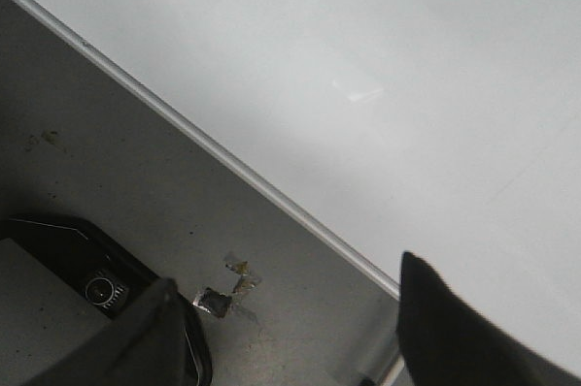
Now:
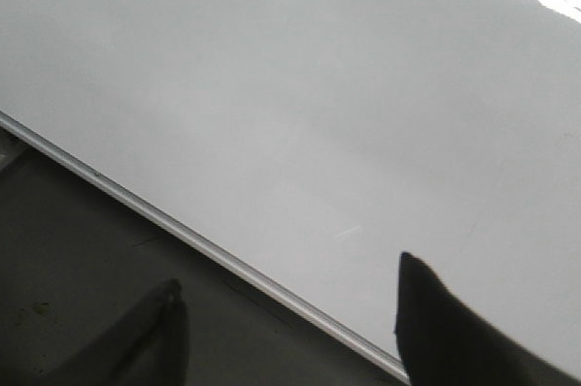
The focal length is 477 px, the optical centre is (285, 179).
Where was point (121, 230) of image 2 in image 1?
hidden
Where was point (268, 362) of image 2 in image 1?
[270, 210]
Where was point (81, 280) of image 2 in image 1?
[88, 112]
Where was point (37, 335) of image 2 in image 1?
[48, 162]
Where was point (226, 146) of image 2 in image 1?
[233, 39]
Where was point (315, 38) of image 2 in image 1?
out of view
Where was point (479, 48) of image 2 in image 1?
out of view
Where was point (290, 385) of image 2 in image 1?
[289, 232]
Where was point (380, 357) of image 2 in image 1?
[376, 276]
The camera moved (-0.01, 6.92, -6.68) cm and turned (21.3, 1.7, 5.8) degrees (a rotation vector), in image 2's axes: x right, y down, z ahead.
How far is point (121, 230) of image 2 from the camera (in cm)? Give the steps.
Match in image 1: hidden, so can't triangulate
Depth ≈ 126.1 cm
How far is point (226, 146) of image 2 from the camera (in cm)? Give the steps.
Match in image 1: (233, 39)
Lens distortion: small
Corrected for the turn = (233, 39) rotated by (-21.3, -1.7, -5.8) degrees = (216, 226)
Disparity in y = 226 - 146 = 80 px
Pixels from centre = 226 - 179 = 47 px
Depth = (focal length × move down - pixels from centre × move ahead) / disparity = (477 × 6.92 - 47 × (-6.68)) / 80 = (3300.84 - (-313.96)) / 80 = 3614.8 / 80 = 45.2 cm
